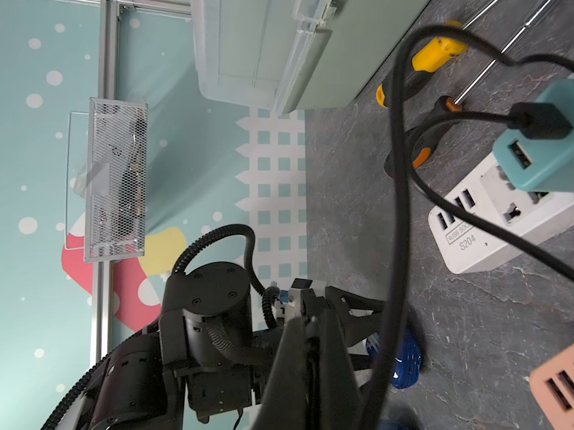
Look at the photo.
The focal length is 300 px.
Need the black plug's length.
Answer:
2.1 centimeters
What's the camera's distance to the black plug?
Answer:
10.7 centimeters
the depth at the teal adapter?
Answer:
11.3 centimeters
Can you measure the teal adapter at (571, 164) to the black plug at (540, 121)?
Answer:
2.2 centimeters
